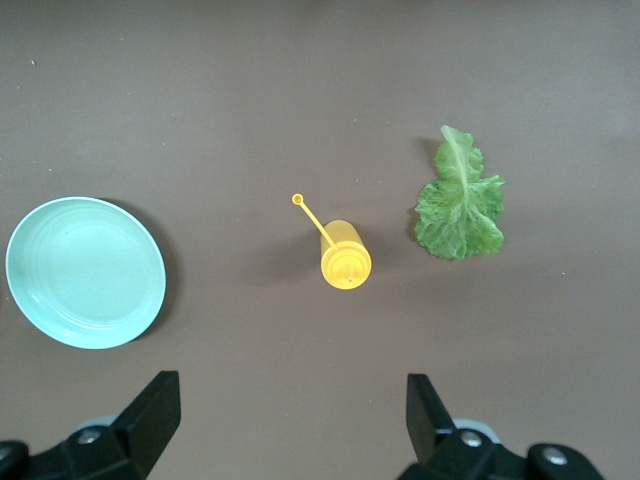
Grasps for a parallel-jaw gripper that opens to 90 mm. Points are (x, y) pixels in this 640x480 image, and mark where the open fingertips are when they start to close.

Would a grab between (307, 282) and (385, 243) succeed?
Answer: Yes

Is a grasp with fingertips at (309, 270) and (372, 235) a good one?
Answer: Yes

